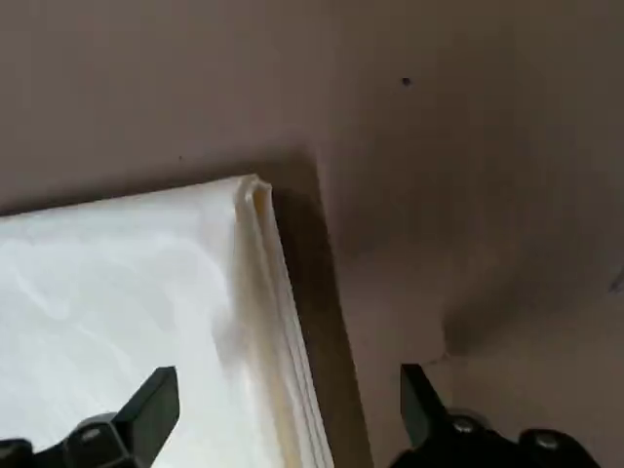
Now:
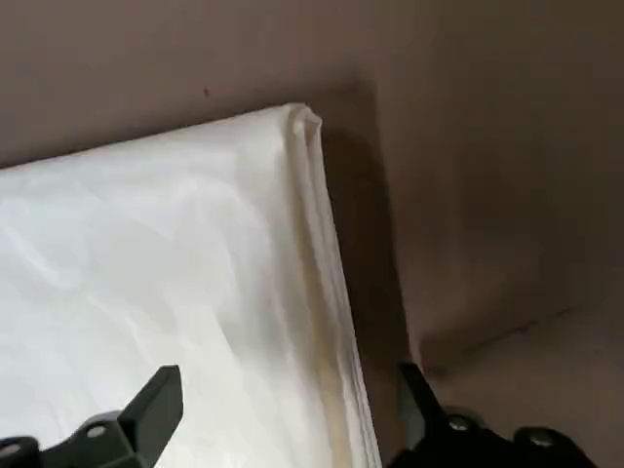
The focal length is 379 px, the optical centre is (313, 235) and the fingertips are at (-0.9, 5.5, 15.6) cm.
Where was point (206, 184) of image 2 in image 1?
[175, 237]
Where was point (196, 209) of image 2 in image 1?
[168, 256]
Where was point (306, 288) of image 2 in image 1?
[262, 311]
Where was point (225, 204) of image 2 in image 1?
[191, 254]
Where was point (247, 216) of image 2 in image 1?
[211, 263]
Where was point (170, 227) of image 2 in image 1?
[146, 270]
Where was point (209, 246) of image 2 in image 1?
[181, 286]
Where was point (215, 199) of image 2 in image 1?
[183, 249]
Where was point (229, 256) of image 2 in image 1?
[195, 295]
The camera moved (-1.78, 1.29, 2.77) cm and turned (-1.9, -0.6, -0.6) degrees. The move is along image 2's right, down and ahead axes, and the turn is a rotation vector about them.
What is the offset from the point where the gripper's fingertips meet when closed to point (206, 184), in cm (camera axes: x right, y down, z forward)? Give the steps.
In image 1: (175, 237)
Lens distortion: small
Without the rotation = (175, 237) rotated by (1.9, 0.6, 0.6) degrees = (179, 223)
Disparity in y = 223 − 184 = 39 px
Pixels from centre = 223 − 235 = -12 px
Depth = (focal length × move down − pixels from centre × move ahead) ÷ disparity = (379 × 1.29 − (-12) × 2.77) ÷ 39 = (488.91 − (-33.24)) ÷ 39 = 522.15 ÷ 39 = 13.4 cm
Right of the camera = (x − centre x) × depth ÷ focal length = (206 − 313) × 13.4 ÷ 379 = -3.8 cm
Down from the camera = (y − centre y) × depth ÷ focal length = (184 − 235) × 13.4 ÷ 379 = -1.8 cm
From the fingertips = (right, down, depth) − fingertips = (-3.8, -1.8, 13.4) − (-0.9, 5.5, 15.6) = (-2.9, -7.3, -2.2) cm
If I closed now, would that point be between the fingertips? no
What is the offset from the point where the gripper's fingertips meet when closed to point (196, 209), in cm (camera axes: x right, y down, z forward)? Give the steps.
In image 1: (168, 256)
Lens distortion: small
Without the rotation = (168, 256) rotated by (1.9, 0.6, 0.6) degrees = (173, 242)
Disparity in y = 242 − 209 = 33 px
Pixels from centre = 242 − 235 = 7 px
Depth = (focal length × move down − pixels from centre × move ahead) ÷ disparity = (379 × 1.29 − 7 × 2.77) ÷ 33 = (488.91 − 19.39) ÷ 33 = 469.52 ÷ 33 = 14.2 cm
Right of the camera = (x − centre x) × depth ÷ focal length = (196 − 313) × 14.2 ÷ 379 = -4.4 cm
Down from the camera = (y − centre y) × depth ÷ focal length = (209 − 235) × 14.2 ÷ 379 = -1.0 cm
From the fingertips = (right, down, depth) − fingertips = (-4.4, -1.0, 14.2) − (-0.9, 5.5, 15.6) = (-3.5, -6.5, -1.4) cm
If I closed now, would that point be between the fingertips? no
